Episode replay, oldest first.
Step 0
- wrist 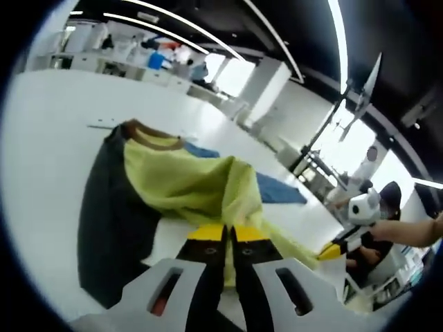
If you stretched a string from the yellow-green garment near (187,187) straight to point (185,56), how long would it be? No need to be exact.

Measured in 3D, the distance from the yellow-green garment near (187,187) to point (185,56) is 6.6 m.

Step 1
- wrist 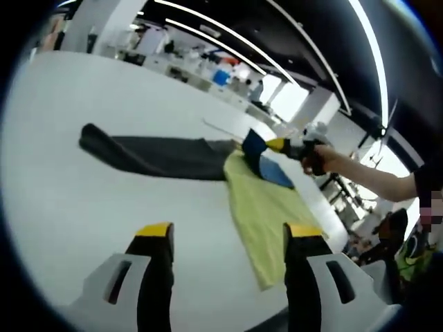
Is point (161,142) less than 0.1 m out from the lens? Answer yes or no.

no

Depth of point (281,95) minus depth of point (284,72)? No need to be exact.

The additional distance from the camera to point (281,95), beyond point (284,72), is 0.8 m.

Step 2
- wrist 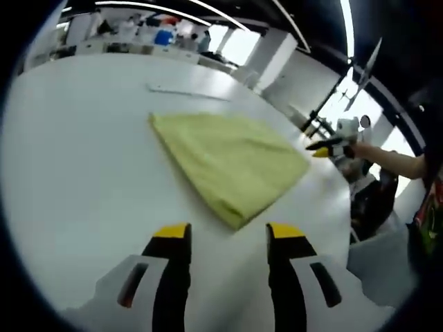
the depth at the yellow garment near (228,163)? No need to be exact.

Seen from the camera, the yellow garment near (228,163) lies at a depth of 0.2 m.

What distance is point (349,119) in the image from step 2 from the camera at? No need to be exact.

From where the picture was taken, point (349,119) in the image from step 2 is about 0.3 m away.

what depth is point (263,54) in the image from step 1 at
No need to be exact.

The distance from the camera to point (263,54) in the image from step 1 is 4.1 m.

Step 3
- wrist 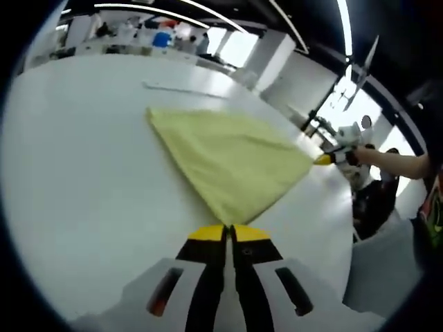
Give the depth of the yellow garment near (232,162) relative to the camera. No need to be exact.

In this image, the depth of the yellow garment near (232,162) is roughly 0.2 m.

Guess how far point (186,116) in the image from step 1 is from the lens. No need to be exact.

Point (186,116) in the image from step 1 sits 0.5 m from the camera.

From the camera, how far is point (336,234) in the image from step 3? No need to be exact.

The distance from the camera to point (336,234) in the image from step 3 comes out to 0.2 m.

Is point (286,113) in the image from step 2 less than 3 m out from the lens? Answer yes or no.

no

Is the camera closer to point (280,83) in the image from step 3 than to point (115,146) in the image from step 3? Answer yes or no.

no

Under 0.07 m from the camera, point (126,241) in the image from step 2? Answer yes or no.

no

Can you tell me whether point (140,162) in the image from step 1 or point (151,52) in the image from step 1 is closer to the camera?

Weighing point (140,162) in the image from step 1 against point (151,52) in the image from step 1 for camera distance, the nearer is point (140,162) in the image from step 1.

